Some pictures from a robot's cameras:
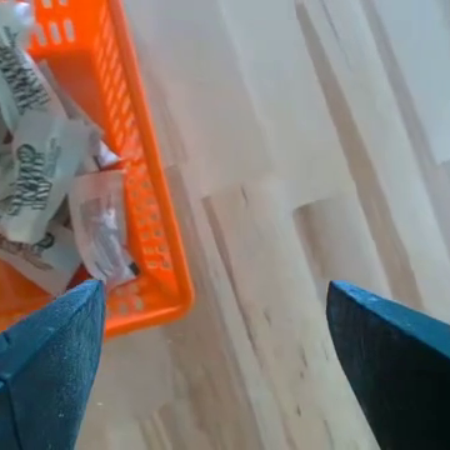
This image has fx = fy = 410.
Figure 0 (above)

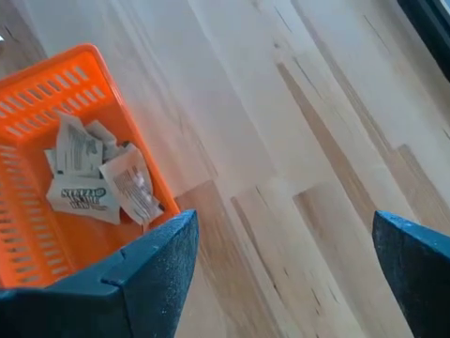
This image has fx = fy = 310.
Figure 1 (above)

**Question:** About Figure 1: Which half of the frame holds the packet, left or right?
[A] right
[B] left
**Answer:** [B] left

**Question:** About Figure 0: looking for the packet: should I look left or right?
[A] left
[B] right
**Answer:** [A] left

